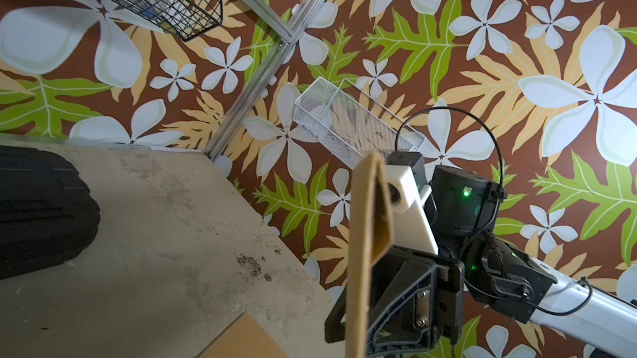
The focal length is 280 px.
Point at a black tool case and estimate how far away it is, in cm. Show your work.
Location: (22, 206)
Endpoints: (24, 147), (24, 273)
Span in the image = 273 - 147 = 126 px
Physical span ≈ 13.9 cm
Distance from the camera = focal length × physical span / span in the image = 280 × 13.9 / 126 = 30.9 cm
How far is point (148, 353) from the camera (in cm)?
33.0
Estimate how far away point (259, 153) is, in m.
0.801
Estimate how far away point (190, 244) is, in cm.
49.4
